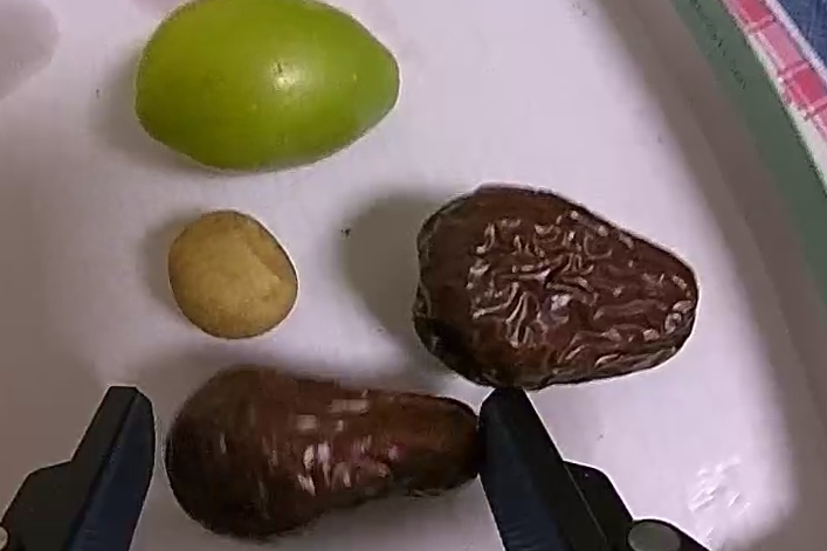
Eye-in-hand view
**Question:** If something were placed exactly halfway between the green fruit at <245, 77> and the dark wrinkled fruit at <531, 289>, would it appear to the right of the green fruit at <245, 77>? Return JSON.
**Answer:** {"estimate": "yes"}

**Question:** Turn the image a quarter turn counterclockwise. Which of the dark wrinkled fruit at <531, 289> or the green fruit at <245, 77> would then be further right? Return JSON.
**Answer:** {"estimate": "the dark wrinkled fruit"}

**Question:** Should a planner that only sees the right half of the picture be able to grasp the green fruit at <245, 77>? Return JSON.
**Answer:** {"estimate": "no"}

**Question:** Pushing a blind up over this picture from the bottom, which disappears first: the green fruit at <245, 77> or the dark wrinkled fruit at <531, 289>? Return JSON.
**Answer:** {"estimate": "the dark wrinkled fruit"}

